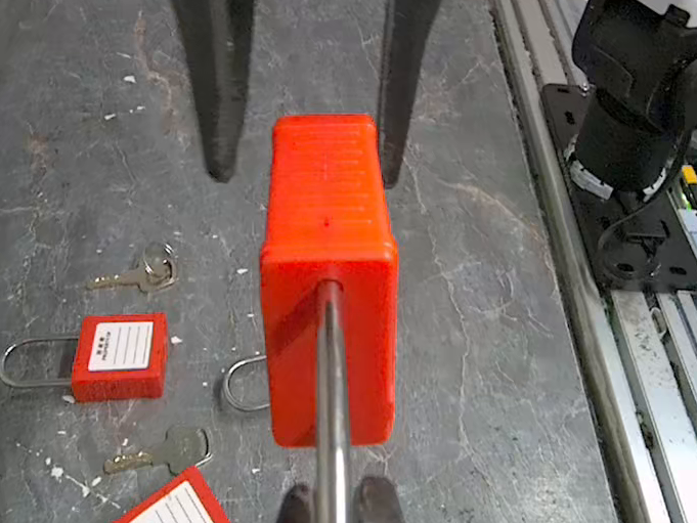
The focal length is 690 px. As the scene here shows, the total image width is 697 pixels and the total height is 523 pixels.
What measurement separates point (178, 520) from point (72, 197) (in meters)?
0.233

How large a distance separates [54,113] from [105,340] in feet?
0.733

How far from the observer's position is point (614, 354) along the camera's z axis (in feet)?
1.405

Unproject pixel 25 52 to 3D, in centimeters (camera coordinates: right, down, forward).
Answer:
(-27.5, -16.7, 56.3)

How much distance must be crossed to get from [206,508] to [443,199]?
257 mm

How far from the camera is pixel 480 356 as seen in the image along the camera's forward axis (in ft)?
1.370

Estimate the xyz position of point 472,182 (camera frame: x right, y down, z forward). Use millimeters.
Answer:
(91, -58, 509)

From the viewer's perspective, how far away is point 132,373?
1.219ft

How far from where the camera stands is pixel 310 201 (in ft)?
0.367

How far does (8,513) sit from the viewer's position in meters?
0.344

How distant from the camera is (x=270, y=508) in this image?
1.169 ft

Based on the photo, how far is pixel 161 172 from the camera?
0.489 meters

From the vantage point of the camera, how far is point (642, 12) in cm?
39.5

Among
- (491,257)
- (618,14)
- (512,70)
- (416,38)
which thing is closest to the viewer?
(416,38)

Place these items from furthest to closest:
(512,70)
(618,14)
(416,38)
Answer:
1. (512,70)
2. (618,14)
3. (416,38)

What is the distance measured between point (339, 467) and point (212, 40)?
0.092m

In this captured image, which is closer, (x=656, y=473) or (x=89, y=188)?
(x=656, y=473)

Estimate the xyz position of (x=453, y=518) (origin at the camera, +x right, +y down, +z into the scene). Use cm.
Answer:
(5.1, 11.4, 36.1)

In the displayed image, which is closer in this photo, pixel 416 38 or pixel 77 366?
pixel 416 38

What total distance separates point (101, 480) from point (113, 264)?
129 mm

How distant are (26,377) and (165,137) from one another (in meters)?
0.196

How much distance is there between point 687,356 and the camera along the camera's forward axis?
43.0cm
